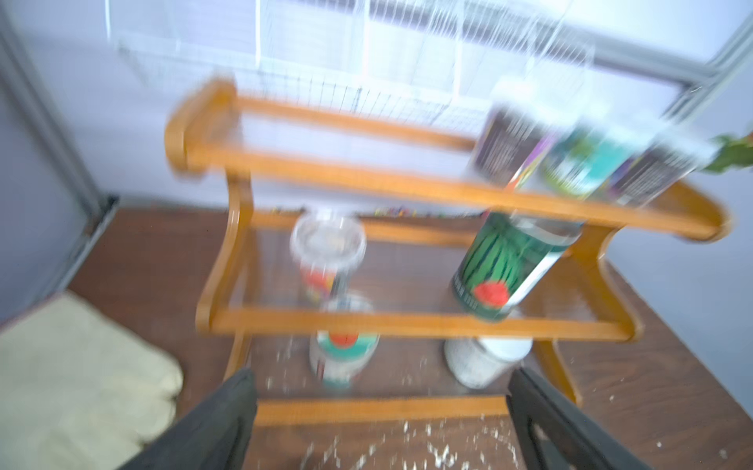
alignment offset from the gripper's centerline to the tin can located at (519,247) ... Right by 0.12 m and down by 0.03 m
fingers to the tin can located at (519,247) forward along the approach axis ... 0.14 m
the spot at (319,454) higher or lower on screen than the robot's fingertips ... Lower
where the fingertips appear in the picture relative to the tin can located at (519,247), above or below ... Below
